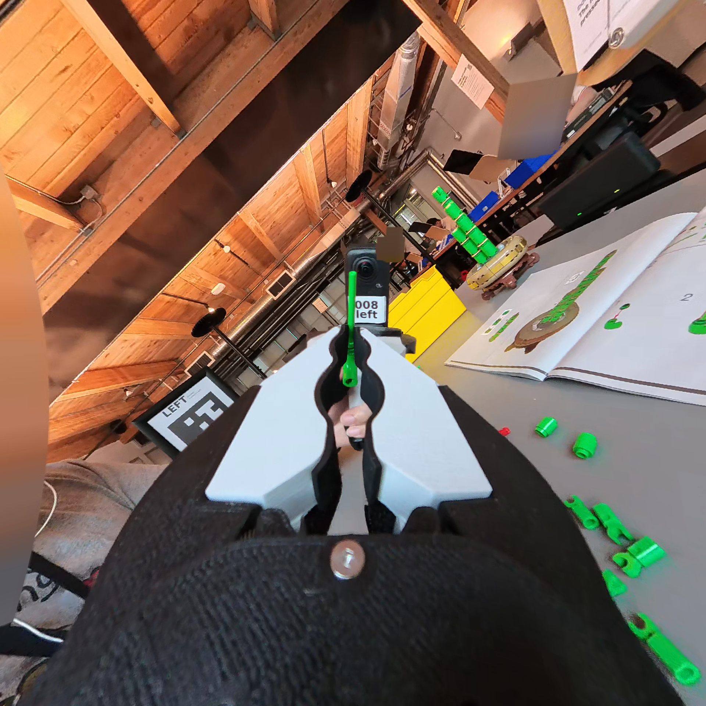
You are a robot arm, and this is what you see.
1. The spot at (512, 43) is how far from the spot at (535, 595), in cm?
My estimate is 683.1cm.
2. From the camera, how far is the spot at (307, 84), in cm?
The spot at (307, 84) sits about 274.0cm away.
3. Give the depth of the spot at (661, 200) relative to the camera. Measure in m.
Looks like 0.289m.
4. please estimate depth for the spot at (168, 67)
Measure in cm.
Around 248.0cm.
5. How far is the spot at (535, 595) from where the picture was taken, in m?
0.046m.
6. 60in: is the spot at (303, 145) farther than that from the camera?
yes
